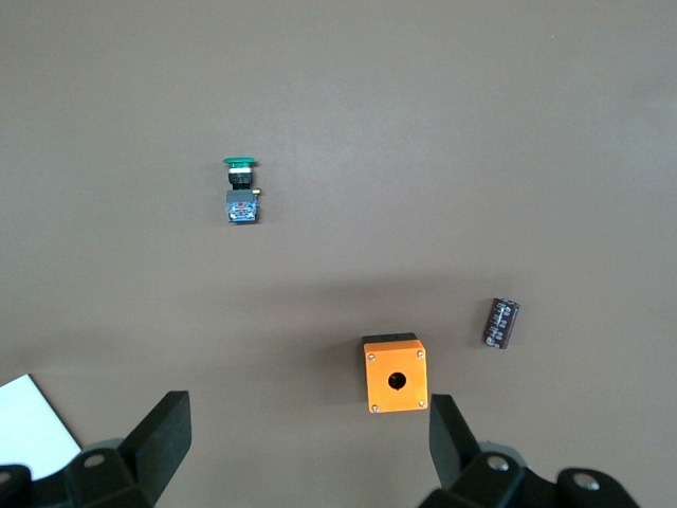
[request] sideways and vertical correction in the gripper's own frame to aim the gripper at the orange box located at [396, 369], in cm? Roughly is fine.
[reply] right 8, down 12
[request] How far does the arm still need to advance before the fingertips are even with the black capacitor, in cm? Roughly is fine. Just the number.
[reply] 36
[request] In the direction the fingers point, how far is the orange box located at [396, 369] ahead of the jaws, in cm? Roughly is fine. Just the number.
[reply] 32
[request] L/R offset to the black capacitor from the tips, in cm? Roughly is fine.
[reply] right 23
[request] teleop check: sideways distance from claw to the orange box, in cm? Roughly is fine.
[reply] right 8
